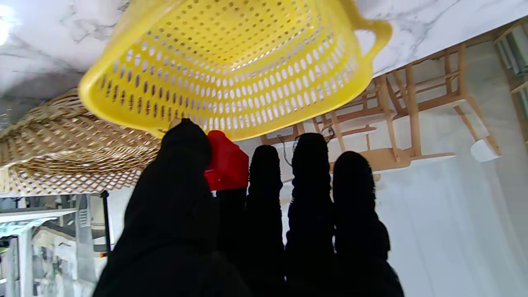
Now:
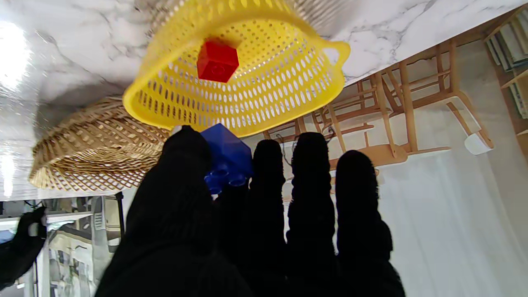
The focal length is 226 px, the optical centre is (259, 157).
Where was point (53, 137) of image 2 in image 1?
[9, 136]
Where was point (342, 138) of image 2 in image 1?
[343, 140]
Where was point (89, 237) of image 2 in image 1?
[73, 235]
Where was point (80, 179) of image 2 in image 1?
[52, 180]
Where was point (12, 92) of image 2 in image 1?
out of view
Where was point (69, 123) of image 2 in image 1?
[28, 120]
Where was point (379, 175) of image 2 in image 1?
[380, 179]
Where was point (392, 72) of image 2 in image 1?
[397, 72]
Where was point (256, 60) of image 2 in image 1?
[259, 49]
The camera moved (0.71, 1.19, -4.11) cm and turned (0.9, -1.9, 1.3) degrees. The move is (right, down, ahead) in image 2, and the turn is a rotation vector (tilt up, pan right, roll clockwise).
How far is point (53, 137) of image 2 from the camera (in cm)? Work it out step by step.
Same point in image 1: (9, 136)
Lens distortion: too large to triangulate
Depth by eye ≈ 26.4 cm
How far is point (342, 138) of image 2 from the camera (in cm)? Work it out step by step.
Same point in image 1: (343, 140)
Lens distortion: small
Without the rotation = (343, 140) rotated by (-0.9, 1.9, -1.3) degrees = (351, 141)
Shift in x = 351 - 342 = 9 px, too small to triangulate
Depth by eye ≈ 65.2 cm
